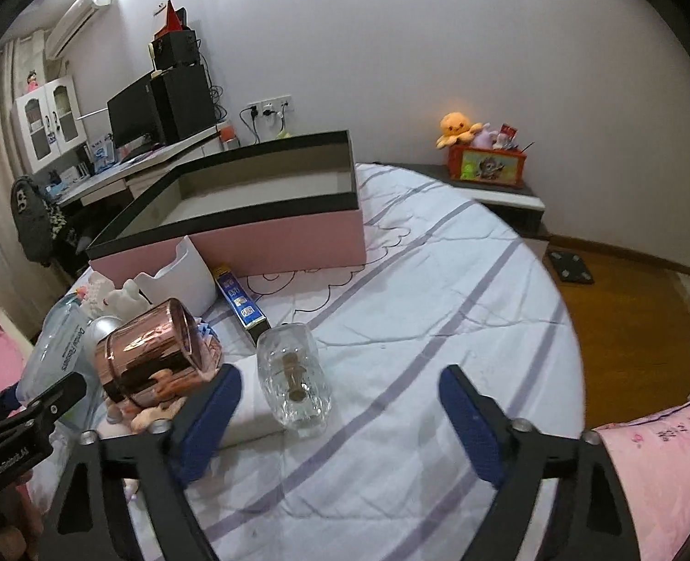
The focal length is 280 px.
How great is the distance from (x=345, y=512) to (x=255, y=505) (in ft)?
0.137

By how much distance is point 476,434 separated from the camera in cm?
7.2

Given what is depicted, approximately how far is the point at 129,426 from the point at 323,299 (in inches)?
5.83

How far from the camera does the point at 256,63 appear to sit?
104.4 centimetres

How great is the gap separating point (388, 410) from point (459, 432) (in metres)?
0.049

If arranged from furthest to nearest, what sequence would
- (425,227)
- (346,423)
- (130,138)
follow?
(130,138), (425,227), (346,423)

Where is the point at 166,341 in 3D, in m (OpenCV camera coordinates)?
(-0.077, 0.025, 0.103)

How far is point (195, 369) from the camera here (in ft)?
0.358

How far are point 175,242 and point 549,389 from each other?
0.278 metres

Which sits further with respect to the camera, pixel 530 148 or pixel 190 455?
pixel 530 148

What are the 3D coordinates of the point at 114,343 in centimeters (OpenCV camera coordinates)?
(-10.9, 2.8, 9.9)

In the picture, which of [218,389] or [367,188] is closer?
[218,389]

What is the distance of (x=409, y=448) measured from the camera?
0.111 meters

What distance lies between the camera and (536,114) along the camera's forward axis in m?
0.949

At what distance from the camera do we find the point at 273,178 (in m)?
0.387

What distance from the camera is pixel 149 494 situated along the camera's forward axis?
0.037m

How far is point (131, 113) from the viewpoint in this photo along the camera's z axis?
1086 millimetres

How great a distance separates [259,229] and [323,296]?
6.8 cm

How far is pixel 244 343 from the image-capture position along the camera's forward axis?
0.569 feet

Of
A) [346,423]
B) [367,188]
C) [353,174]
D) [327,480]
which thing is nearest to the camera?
[327,480]

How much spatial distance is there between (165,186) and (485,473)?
0.468 metres

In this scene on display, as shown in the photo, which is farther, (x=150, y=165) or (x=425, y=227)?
(x=150, y=165)

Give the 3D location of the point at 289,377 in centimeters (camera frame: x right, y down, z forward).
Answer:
(-2.5, 4.4, 12.1)
